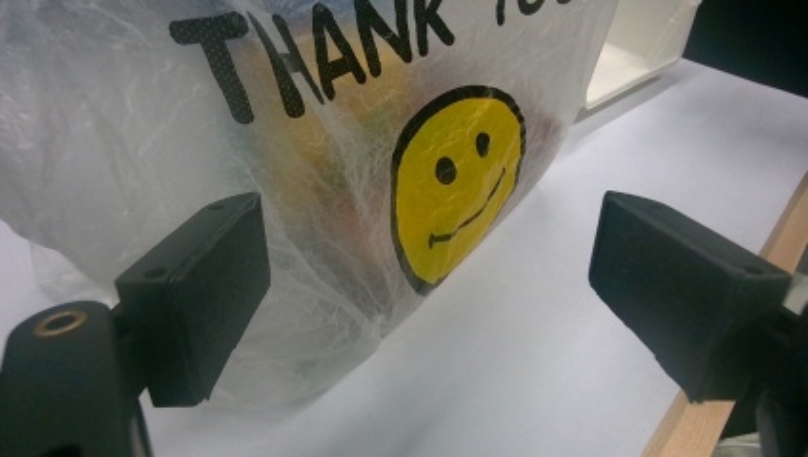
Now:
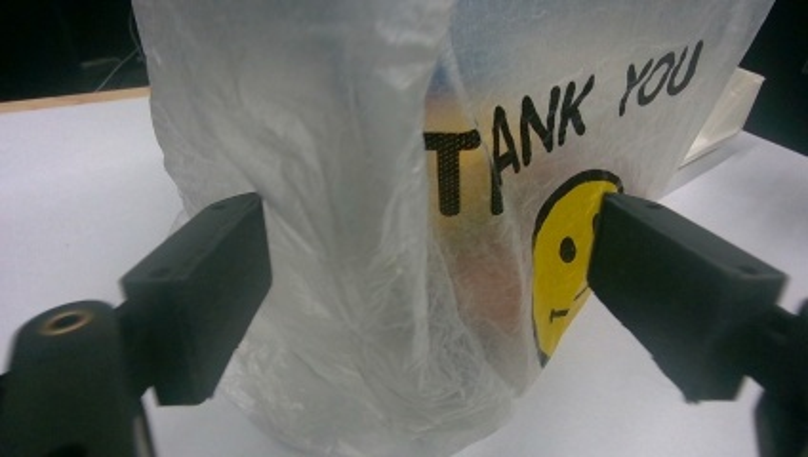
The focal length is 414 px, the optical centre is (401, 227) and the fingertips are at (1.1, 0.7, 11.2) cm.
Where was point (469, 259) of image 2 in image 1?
[287, 173]
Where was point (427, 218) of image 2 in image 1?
[221, 127]
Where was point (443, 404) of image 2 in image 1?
[293, 333]
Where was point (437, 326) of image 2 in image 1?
[274, 250]
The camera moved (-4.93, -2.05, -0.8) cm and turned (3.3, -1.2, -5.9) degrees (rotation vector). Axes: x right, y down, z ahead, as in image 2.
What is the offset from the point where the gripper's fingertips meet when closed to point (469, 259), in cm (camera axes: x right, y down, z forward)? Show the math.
In image 1: (287, 173)
Lens distortion: small
With the camera's turn undone = (287, 173) rotated by (-3.3, 1.2, 5.9) degrees = (302, 186)
Parallax in x = 302 − 469 = -167 px
Pixels from centre = 302 − 401 = -99 px
Depth = (focal length × move right − pixels from centre × move ahead) ÷ parallax = (414 × (-4.93) − (-99) × (-0.8)) ÷ (-167) = (-2041.02 − 79.2) ÷ (-167) = -2120.22 ÷ (-167) = 12.7 cm
Right of the camera = (x − centre x) × depth ÷ focal length = (469 − 401) × 12.7 ÷ 414 = 2.1 cm
Down from the camera = (y − centre y) × depth ÷ focal length = (259 − 227) × 12.7 ÷ 414 = 1.0 cm
Offset = (right, down, depth) − fingertips = (2.1, 1.0, 12.7) − (1.1, 0.7, 11.2) = (1.0, 0.3, 1.5) cm
Between the fingers? maybe
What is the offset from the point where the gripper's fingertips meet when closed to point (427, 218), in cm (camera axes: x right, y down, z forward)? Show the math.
In image 1: (221, 127)
Lens distortion: small
With the camera's turn undone = (221, 127) rotated by (-3.3, 1.2, 5.9) degrees = (243, 136)
Parallax in x = 243 − 427 = -184 px
Pixels from centre = 243 − 401 = -158 px
Depth = (focal length × move right − pixels from centre × move ahead) ÷ parallax = (414 × (-4.93) − (-158) × (-0.8)) ÷ (-184) = (-2041.02 − 126.4) ÷ (-184) = -2167.42 ÷ (-184) = 11.8 cm
Right of the camera = (x − centre x) × depth ÷ focal length = (427 − 401) × 11.8 ÷ 414 = 0.7 cm
Down from the camera = (y − centre y) × depth ÷ focal length = (218 − 227) × 11.8 ÷ 414 = -0.3 cm
Offset = (right, down, depth) − fingertips = (0.7, -0.3, 11.8) − (1.1, 0.7, 11.2) = (-0.4, -1.0, 0.6) cm
Between the fingers? maybe
